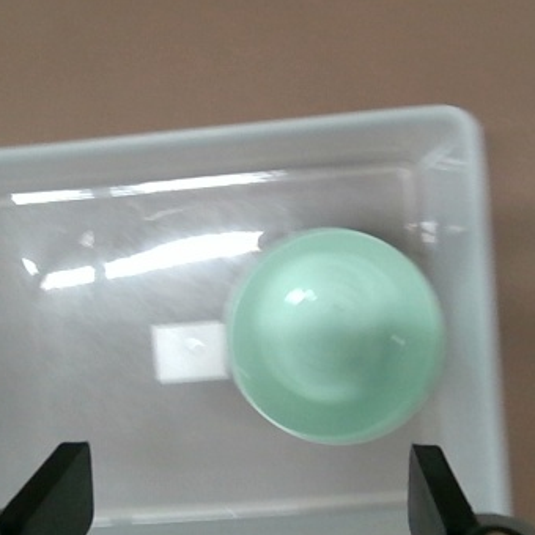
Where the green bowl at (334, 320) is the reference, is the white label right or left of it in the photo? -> left
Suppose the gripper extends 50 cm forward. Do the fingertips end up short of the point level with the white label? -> nope
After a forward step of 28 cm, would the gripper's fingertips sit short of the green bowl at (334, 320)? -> nope
